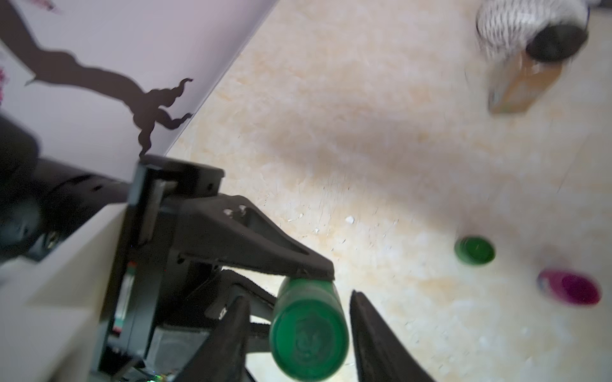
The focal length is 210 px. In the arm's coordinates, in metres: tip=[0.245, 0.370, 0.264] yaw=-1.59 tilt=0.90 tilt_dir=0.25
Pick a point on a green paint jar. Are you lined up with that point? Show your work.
Green paint jar: pixel (304, 289)
Going straight down, the gripper lands at: (299, 306)
Offset right in the image ≈ 0.004 m
Offset up in the image ≈ 0.006 m
Image right, in the arm's axes = (cos(yaw), sin(yaw)) = (cos(-1.59), sin(-1.59)) = (-0.019, -1.000)
Image up, in the arm's axes = (-sin(yaw), cos(yaw)) = (1.000, -0.019)
Move = offset right × image right + offset up × image up = 0.004 × (-0.019, -1.000) + 0.006 × (1.000, -0.019) = (0.006, -0.004) m
Target = tip + move = (0.245, 0.370) + (0.006, -0.004) = (0.251, 0.366) m
Length of the move = √(0.006² + (-0.004)²) = 0.007 m
Lined up (within 0.02 m)? 0.007 < 0.02, so yes
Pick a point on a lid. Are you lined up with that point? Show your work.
Lid: pixel (308, 341)
Going straight down, the gripper lands at: (299, 306)
Offset right in the image ≈ 0.005 m
Offset up in the image ≈ -0.011 m
Image right, in the arm's axes = (cos(yaw), sin(yaw)) = (cos(-1.59), sin(-1.59)) = (-0.019, -1.000)
Image up, in the arm's axes = (-sin(yaw), cos(yaw)) = (1.000, -0.019)
Move = offset right × image right + offset up × image up = 0.005 × (-0.019, -1.000) + (-0.011) × (1.000, -0.019) = (-0.011, -0.005) m
Target = tip + move = (0.245, 0.370) + (-0.011, -0.005) = (0.234, 0.365) m
Length of the move = √((-0.011)² + (-0.005)²) = 0.012 m
Lined up (within 0.02 m)? 0.012 < 0.02, so yes
